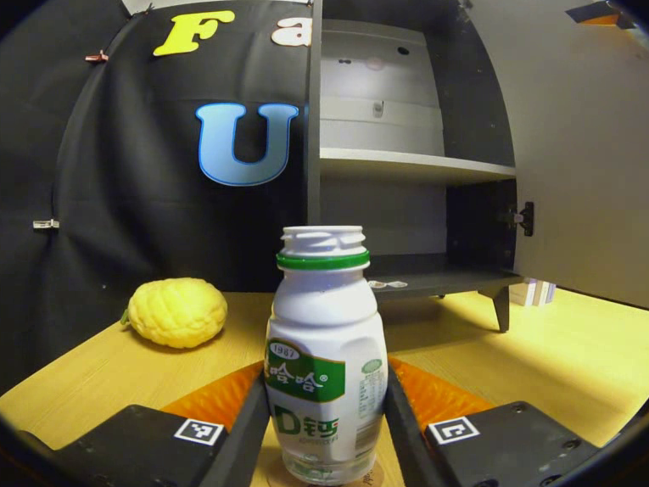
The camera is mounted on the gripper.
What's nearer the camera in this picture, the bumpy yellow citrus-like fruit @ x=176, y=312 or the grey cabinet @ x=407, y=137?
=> The nearer one is the bumpy yellow citrus-like fruit.
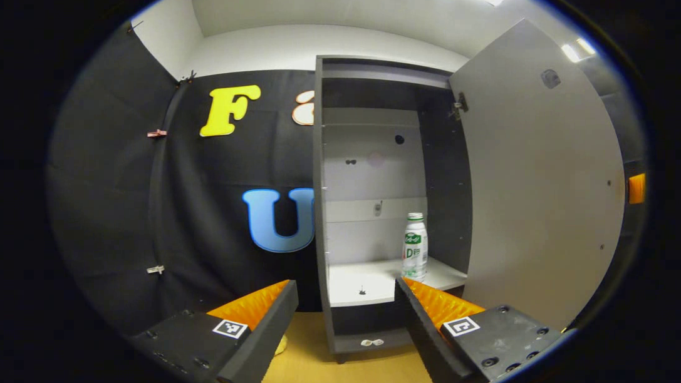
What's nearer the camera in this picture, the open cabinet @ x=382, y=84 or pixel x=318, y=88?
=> The nearer one is pixel x=318, y=88.
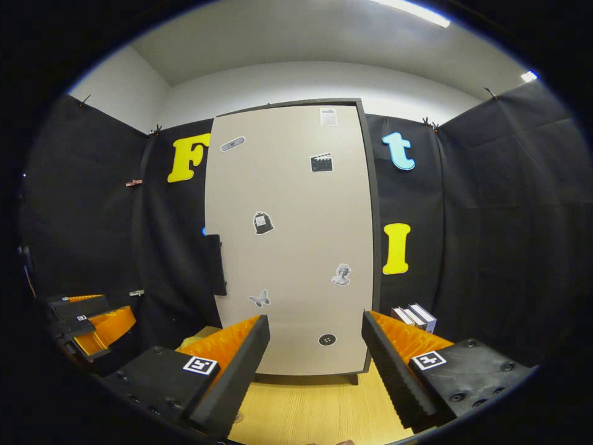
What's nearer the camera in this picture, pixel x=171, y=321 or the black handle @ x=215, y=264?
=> The nearer one is the black handle @ x=215, y=264.
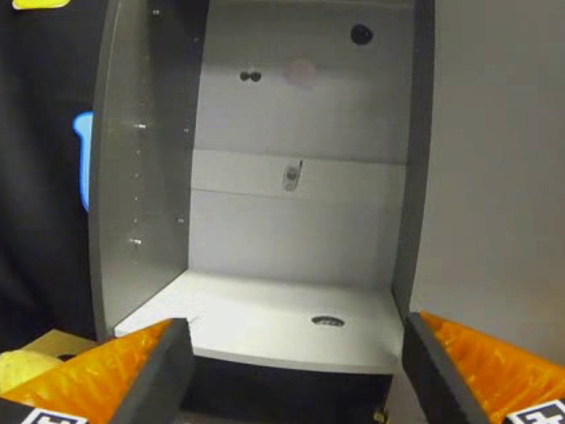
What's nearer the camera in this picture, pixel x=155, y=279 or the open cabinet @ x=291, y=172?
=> The nearer one is pixel x=155, y=279.
